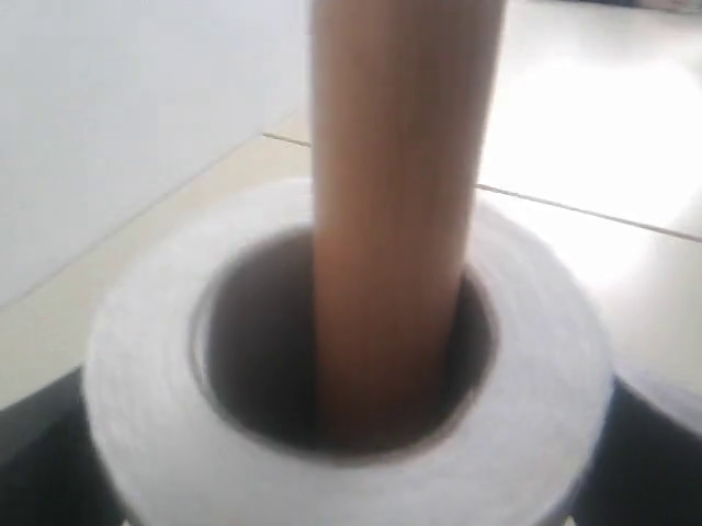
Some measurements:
pixel column 223, row 172 distance to camera: 67.2 centimetres.
pixel column 371, row 61 distance to camera: 6.0 centimetres.
straight-line distance pixel column 223, row 172 to the pole near column 399, row 164: 63.2 centimetres.
